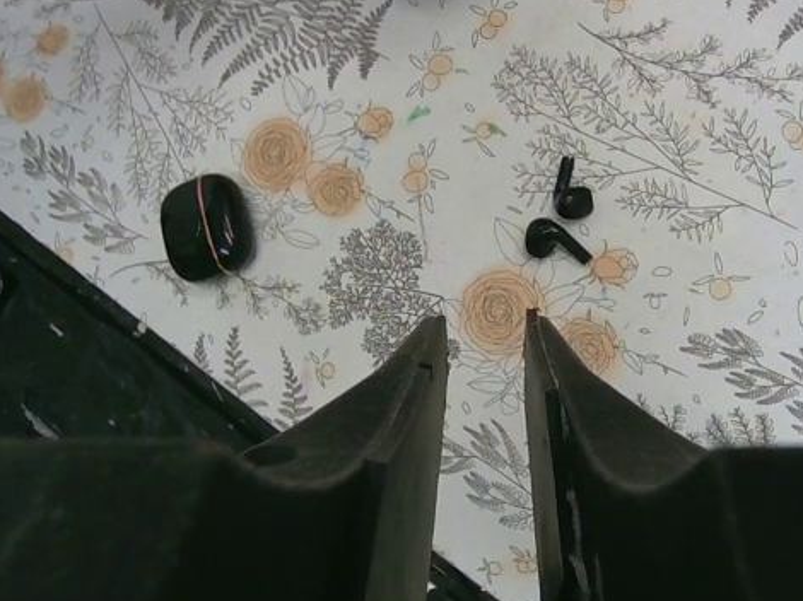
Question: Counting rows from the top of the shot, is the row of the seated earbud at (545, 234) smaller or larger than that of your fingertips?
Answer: Smaller

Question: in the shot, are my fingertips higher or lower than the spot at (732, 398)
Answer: Higher

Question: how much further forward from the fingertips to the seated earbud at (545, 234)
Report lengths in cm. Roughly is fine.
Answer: 12

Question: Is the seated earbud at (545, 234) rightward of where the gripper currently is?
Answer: Yes

